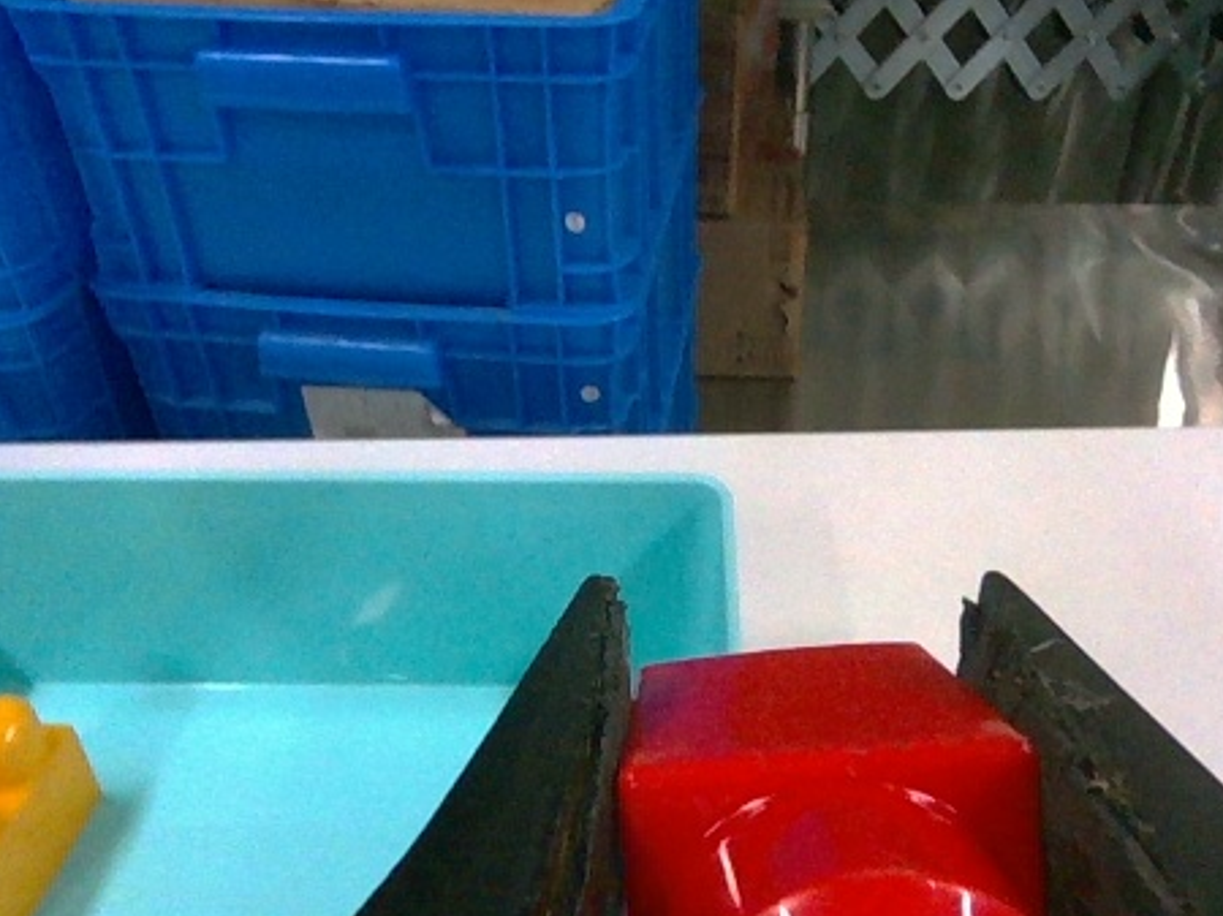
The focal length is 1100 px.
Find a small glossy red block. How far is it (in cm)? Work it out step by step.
Pixel: (830, 803)
Endpoints: (626, 835), (1039, 835)
Size in pixels = 1039 - 626 = 413 px
Physical size ≈ 3.0 cm
Depth = focal length * physical size / size in pixels = 1100 * 3.0 / 413 = 8.0 cm
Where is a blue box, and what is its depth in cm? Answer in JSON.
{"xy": [468, 159], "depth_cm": 55.6}
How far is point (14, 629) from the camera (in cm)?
41.3
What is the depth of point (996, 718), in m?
0.086
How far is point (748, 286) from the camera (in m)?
1.055
